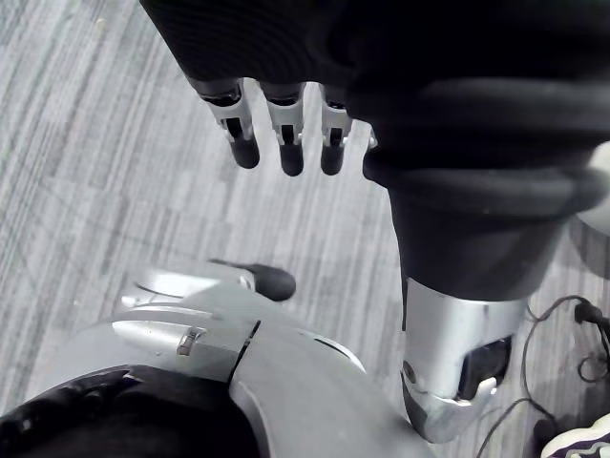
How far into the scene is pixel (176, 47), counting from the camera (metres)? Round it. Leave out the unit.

0.08

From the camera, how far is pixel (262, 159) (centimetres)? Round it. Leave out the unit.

61

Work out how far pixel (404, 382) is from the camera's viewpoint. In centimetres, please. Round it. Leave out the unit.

9

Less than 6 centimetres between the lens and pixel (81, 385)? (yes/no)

No.

